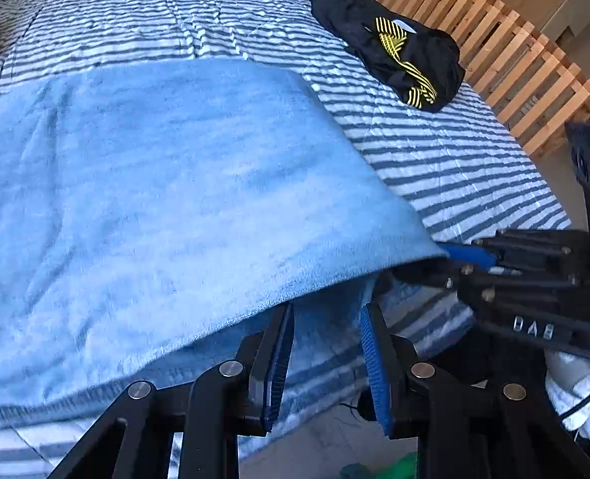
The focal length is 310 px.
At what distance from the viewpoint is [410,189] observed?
1.020 ft

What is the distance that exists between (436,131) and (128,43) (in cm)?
44.2

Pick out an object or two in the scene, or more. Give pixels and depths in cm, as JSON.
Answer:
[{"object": "wooden slatted rail", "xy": [501, 52], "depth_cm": 54.7}, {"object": "striped bed cover", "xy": [452, 166], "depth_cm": 36.9}]

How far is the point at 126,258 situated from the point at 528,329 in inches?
8.60

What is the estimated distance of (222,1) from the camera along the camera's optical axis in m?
0.414

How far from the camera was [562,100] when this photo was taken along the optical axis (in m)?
0.454

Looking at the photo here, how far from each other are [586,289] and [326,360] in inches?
6.08

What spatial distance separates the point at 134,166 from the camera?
186 mm

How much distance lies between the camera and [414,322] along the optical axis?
0.743 feet

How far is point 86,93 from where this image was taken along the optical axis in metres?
0.175

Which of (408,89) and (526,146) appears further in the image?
(526,146)

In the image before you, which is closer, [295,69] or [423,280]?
[423,280]

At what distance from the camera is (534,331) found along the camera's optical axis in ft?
0.362

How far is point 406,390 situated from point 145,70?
26.2 cm

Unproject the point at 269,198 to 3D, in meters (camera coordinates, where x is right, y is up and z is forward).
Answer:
(-0.017, 0.027, 0.202)

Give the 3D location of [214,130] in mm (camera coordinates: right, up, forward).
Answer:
(-61, 79, 215)

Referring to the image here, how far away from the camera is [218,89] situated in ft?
0.726

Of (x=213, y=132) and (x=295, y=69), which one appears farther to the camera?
(x=295, y=69)
